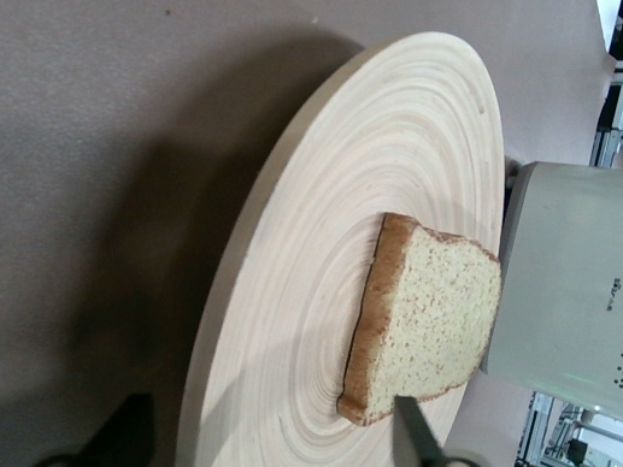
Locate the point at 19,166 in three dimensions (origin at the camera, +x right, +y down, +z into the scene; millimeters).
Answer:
(-75, -17, 117)

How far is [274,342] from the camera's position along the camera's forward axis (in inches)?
7.41

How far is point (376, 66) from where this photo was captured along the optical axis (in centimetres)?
17.1

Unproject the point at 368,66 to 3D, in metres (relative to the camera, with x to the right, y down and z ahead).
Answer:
(0.020, -0.058, 0.165)

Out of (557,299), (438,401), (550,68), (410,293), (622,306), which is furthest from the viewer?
(550,68)

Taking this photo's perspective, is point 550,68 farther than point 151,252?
Yes

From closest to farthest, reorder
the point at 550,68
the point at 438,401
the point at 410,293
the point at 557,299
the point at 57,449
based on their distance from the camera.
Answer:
the point at 57,449
the point at 410,293
the point at 438,401
the point at 557,299
the point at 550,68

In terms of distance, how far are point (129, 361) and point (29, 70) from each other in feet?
0.30

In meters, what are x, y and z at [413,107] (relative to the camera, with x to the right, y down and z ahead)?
(0.048, -0.060, 0.225)

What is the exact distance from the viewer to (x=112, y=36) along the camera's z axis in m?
0.13

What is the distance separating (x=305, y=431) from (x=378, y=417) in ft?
0.16

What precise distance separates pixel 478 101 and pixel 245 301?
0.20 m

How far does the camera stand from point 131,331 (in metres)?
0.15

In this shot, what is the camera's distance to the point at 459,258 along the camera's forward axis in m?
0.29

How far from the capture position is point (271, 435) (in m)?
0.20

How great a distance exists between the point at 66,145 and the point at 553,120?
68.2 cm

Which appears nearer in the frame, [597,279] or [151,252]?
[151,252]

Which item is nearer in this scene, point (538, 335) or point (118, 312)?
point (118, 312)

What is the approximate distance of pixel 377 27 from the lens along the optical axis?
9.58 inches

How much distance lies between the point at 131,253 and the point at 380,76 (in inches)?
4.37

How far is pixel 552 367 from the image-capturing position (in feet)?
1.55

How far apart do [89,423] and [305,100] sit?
0.15 metres

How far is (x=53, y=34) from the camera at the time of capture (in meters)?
0.12
